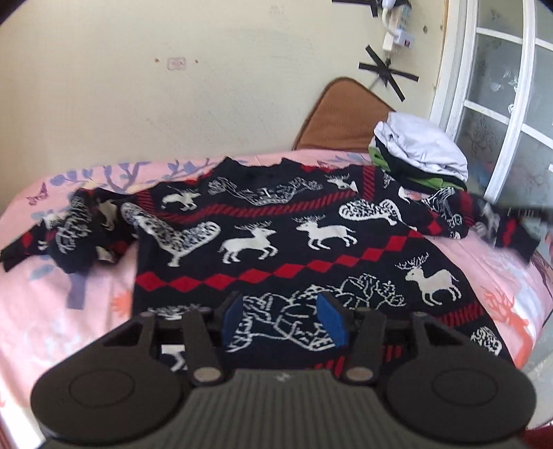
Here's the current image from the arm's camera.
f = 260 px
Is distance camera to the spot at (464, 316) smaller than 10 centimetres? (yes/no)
no
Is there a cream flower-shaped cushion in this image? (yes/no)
no
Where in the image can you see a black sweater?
(276, 241)
